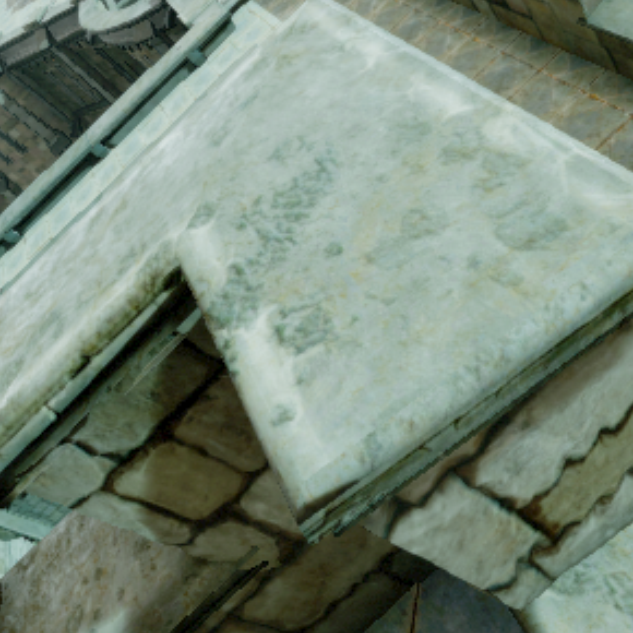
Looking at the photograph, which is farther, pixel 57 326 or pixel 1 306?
pixel 1 306

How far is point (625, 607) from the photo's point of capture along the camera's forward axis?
1456 mm

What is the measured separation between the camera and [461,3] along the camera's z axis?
11.8 meters

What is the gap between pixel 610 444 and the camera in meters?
1.28

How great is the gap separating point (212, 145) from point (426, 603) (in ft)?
5.70

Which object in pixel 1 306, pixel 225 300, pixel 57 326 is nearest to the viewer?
pixel 225 300

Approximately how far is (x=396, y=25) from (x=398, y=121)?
12696 mm

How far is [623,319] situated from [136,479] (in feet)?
3.73

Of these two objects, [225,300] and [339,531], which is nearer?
[339,531]

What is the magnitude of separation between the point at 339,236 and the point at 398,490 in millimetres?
410

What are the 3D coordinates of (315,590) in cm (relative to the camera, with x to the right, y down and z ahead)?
(-1, 81, 232)

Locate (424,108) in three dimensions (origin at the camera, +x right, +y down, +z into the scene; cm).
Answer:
(21, -40, 130)

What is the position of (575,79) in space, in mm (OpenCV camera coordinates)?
(3710, -3427, 9700)

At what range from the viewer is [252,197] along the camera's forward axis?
53.9 inches

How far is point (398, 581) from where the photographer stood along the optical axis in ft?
8.21

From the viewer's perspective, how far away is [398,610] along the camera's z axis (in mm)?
2579

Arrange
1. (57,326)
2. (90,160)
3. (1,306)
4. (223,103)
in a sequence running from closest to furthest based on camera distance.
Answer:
(57,326), (223,103), (1,306), (90,160)

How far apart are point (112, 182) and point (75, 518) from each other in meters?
13.6

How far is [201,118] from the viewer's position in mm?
1765

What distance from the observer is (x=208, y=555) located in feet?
6.59

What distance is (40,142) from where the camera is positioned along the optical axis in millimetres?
31406

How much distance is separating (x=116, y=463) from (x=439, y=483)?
82 centimetres

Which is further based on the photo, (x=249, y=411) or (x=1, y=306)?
(x=1, y=306)
